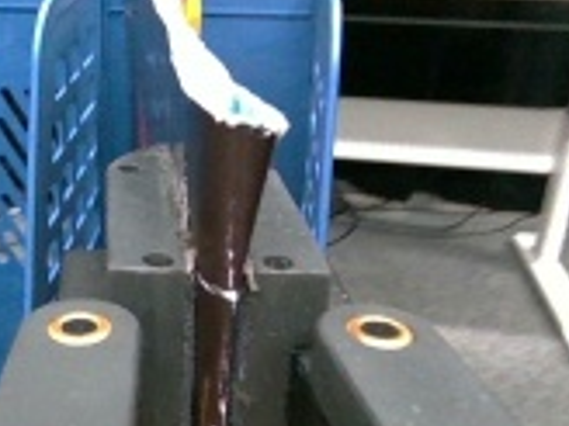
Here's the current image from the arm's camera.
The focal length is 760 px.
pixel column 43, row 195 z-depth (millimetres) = 219
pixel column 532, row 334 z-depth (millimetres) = 1716
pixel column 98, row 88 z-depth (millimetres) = 283
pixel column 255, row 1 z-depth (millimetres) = 284
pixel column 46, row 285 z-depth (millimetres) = 229
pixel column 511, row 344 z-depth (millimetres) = 1673
